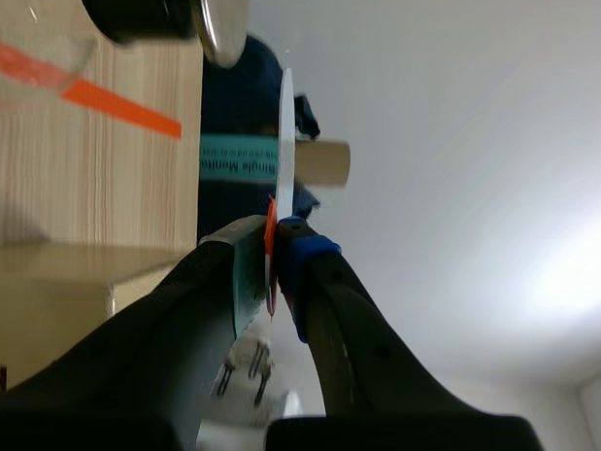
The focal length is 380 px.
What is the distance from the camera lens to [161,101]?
39.6 cm

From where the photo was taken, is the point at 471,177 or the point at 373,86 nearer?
the point at 373,86

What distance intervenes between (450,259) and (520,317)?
1.842 feet

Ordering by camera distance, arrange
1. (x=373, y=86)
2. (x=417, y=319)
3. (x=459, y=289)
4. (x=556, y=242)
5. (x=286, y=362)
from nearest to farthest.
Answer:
(x=373, y=86) → (x=556, y=242) → (x=459, y=289) → (x=417, y=319) → (x=286, y=362)

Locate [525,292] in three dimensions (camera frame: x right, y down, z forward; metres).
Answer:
(0.941, 0.278, 1.553)

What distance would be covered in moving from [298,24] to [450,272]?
3.599 ft

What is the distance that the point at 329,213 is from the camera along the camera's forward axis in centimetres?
136.7

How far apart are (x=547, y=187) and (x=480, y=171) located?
0.722ft

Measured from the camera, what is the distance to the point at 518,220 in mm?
1262

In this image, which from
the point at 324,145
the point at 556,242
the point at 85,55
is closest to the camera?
the point at 85,55

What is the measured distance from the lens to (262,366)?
87.97 inches

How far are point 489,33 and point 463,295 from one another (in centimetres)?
110.9

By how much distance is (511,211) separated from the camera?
1.237 m

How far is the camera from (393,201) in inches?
50.44

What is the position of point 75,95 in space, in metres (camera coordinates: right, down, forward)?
(-0.160, -0.092, 0.269)

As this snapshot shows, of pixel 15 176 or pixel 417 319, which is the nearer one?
pixel 15 176

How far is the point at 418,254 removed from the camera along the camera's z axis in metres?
1.464

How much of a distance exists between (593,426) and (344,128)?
2.270m

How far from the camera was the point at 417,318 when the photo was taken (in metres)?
1.823

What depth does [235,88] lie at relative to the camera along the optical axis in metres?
0.553

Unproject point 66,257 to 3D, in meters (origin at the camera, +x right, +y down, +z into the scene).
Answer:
(-0.127, 0.017, 0.207)

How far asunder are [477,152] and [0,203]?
113.0 centimetres

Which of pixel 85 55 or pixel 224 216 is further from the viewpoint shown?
pixel 224 216
